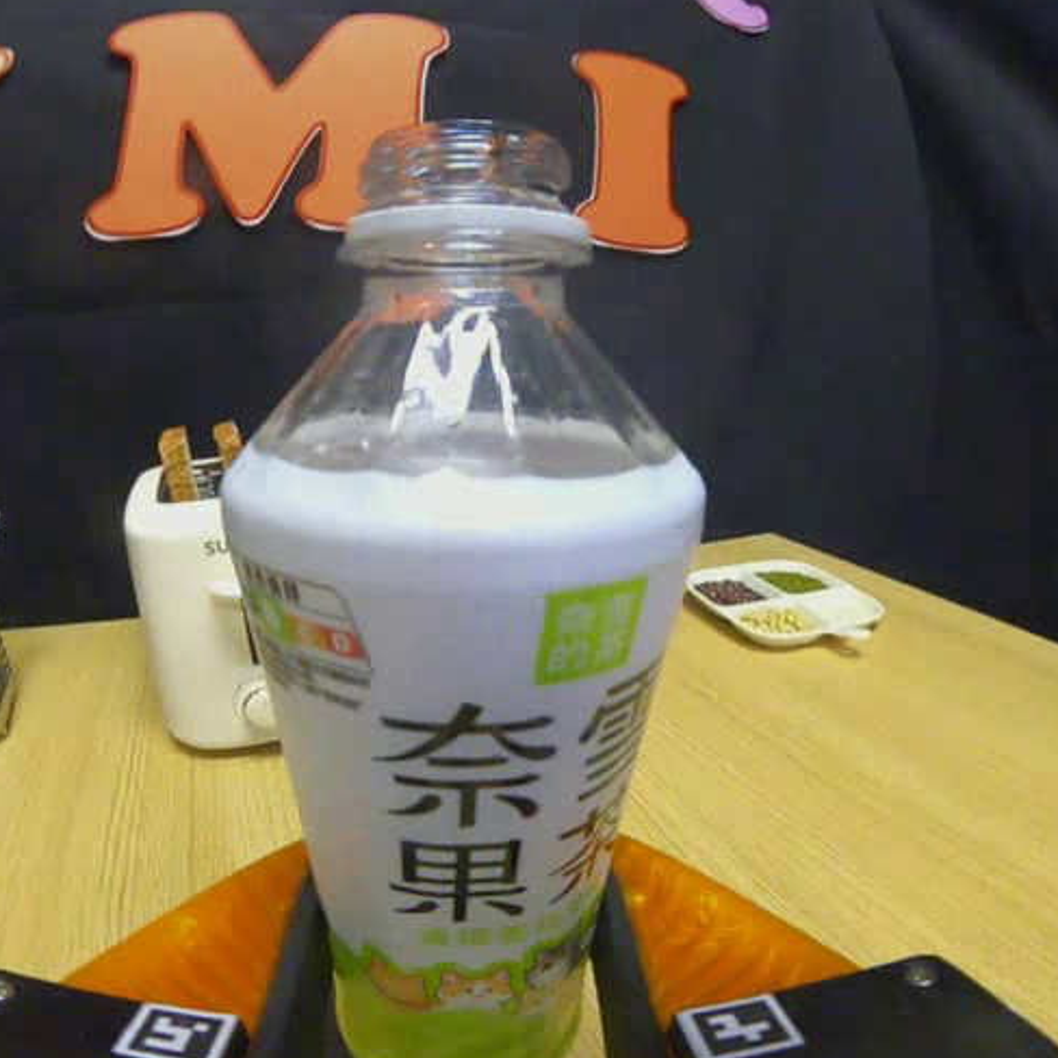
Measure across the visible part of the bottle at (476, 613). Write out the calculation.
Actual size ~ 5.1 cm
Edges: (231, 552), (660, 659)
Apparent size = sqrt((660 - 231)**2 + (659 - 552)**2) = 442 px
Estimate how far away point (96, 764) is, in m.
0.352
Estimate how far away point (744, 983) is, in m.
0.078
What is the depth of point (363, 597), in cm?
6.9
